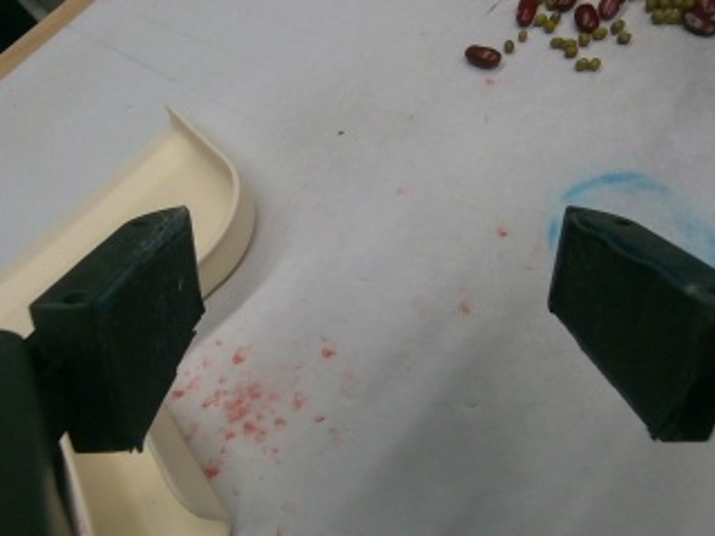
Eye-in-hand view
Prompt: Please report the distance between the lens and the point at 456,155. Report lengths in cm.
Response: 18.1 cm.

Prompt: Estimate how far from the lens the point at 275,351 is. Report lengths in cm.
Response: 16.4 cm.

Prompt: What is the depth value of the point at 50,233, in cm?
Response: 22.8 cm.

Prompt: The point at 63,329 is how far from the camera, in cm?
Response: 6.9 cm.

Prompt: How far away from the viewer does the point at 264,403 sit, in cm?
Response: 15.5 cm.

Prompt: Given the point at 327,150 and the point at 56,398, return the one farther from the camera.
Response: The point at 327,150.

